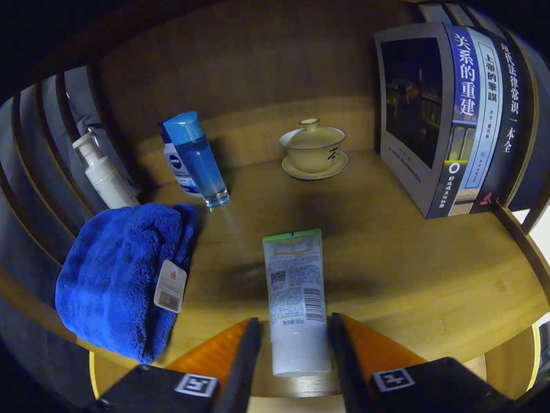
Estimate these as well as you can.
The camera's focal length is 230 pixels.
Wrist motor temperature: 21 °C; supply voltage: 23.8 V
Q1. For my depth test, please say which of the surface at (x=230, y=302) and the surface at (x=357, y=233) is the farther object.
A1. The surface at (x=357, y=233)

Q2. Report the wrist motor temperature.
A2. 21 °C

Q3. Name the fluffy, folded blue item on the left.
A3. A towel

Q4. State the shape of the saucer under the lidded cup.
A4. Round

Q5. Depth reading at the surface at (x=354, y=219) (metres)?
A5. 0.234 metres

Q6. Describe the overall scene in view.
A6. A gripper with orange and black fingers reaches toward a tube with a green edge on a wooden surface. A folded blue towel and several bottles are on the left, and a lidded cup on a saucer sits toward the back. Books stand upright on the right.

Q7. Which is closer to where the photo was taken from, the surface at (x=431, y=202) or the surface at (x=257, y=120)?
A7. The surface at (x=431, y=202)

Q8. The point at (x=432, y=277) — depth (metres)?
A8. 0.154 metres

